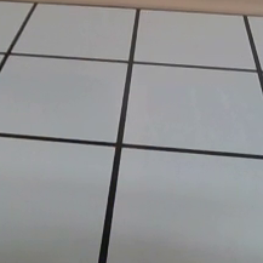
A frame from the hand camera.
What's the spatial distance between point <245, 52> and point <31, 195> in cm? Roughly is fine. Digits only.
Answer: 22
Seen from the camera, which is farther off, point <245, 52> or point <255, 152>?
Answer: point <245, 52>
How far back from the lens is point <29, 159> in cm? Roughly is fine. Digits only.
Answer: 29
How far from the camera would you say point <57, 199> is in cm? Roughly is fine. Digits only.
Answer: 26
